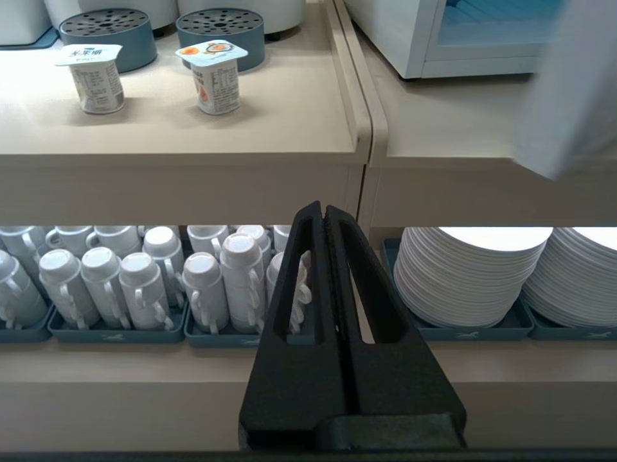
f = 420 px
Measured in 3D, the distance from the point at (42, 68) to the point at (86, 421) is 28 inches.
Between the point at (187, 330) and the point at (371, 51), the lens is nearest to the point at (371, 51).
In this image, the depth of the point at (41, 387) is roughly 30 inches.
